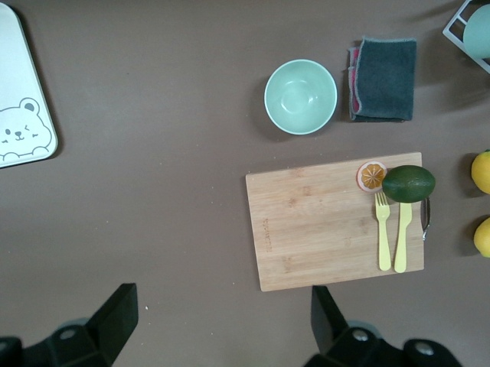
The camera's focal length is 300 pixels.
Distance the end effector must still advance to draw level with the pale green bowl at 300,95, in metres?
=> Something like 0.382 metres.
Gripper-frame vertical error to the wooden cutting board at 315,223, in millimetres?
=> Move 61 millimetres down.
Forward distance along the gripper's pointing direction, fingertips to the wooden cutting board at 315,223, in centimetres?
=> Roughly 39.6 centimetres ahead of the tips.
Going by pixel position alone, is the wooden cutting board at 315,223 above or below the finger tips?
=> In the shot, the wooden cutting board at 315,223 is above the finger tips.
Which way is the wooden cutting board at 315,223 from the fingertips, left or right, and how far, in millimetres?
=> It comes to 146 millimetres right.
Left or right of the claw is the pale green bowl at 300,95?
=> Right, no doubt.
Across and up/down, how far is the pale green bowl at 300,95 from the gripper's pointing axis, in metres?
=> Move 0.109 metres right and 0.175 metres up.
